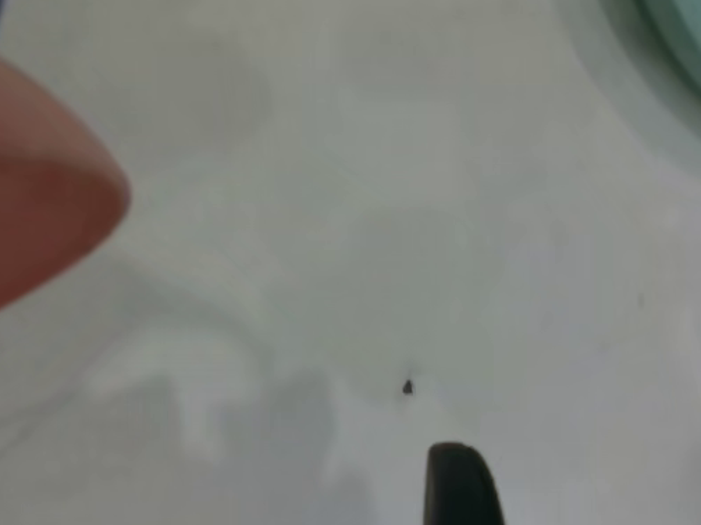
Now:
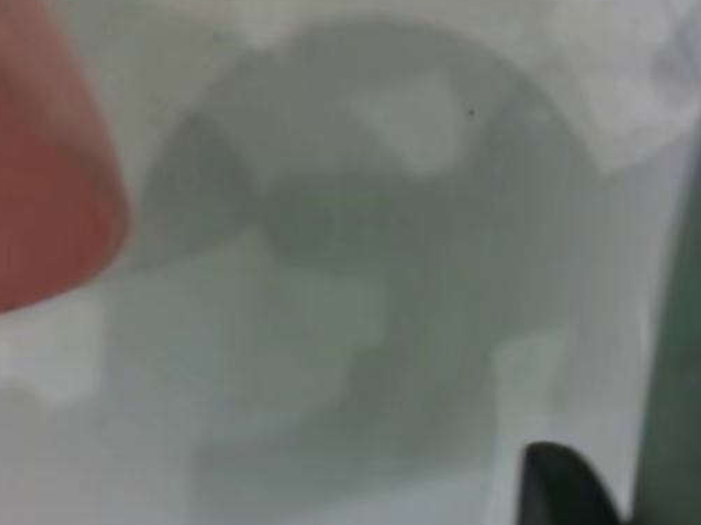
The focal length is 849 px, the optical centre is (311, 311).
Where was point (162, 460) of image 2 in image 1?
[269, 335]
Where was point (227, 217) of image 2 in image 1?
[250, 118]
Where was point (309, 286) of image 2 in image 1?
[342, 151]
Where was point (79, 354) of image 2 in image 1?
[173, 274]
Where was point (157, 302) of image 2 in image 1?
[219, 210]
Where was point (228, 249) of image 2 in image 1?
[261, 145]
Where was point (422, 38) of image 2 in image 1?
out of view
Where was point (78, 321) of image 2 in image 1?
[162, 249]
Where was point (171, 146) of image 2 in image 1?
[182, 75]
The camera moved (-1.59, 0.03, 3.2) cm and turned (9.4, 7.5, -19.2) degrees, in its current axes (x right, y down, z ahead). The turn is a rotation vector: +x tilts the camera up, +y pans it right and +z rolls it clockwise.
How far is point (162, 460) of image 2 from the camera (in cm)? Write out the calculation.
Match in image 1: (269, 335)
Lens distortion: small
With the camera's turn undone = (269, 335) rotated by (-9.4, -7.5, 19.2) degrees = (127, 441)
Parallax in x = 127 - 162 = -35 px
Pixels from centre = 127 - 311 = -184 px
Depth = (focal length × move right - pixels from centre × move ahead) / parallax = (849 × (-1.59) - (-184) × 3.2) / (-35) = (-1349.91 - (-588.8)) / (-35) = -761.11 / (-35) = 21.7 cm
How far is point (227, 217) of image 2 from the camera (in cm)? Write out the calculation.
Match in image 1: (250, 118)
Lens distortion: small
With the camera's turn undone = (250, 118) rotated by (-9.4, -7.5, 19.2) degrees = (185, 229)
Parallax in x = 185 - 227 = -42 px
Pixels from centre = 185 - 311 = -126 px
Depth = (focal length × move right - pixels from centre × move ahead) / parallax = (849 × (-1.59) - (-126) × 3.2) / (-42) = (-1349.91 - (-403.2)) / (-42) = -946.71 / (-42) = 22.5 cm
